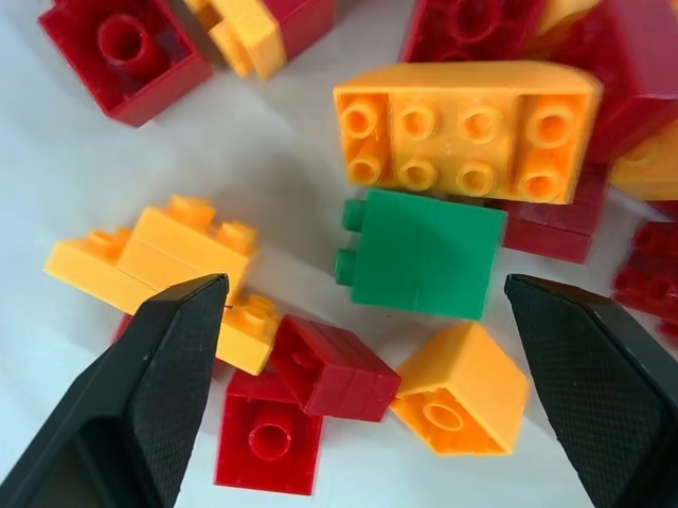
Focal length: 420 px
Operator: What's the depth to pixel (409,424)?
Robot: 13.4 cm.
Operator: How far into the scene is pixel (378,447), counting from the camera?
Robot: 14.5 cm.
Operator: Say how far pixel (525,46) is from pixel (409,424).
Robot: 11.8 cm.
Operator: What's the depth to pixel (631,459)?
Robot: 6.3 cm.
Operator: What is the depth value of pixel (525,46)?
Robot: 11.3 cm.
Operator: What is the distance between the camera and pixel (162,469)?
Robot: 6.5 cm.
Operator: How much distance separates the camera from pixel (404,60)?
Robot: 12.3 cm.
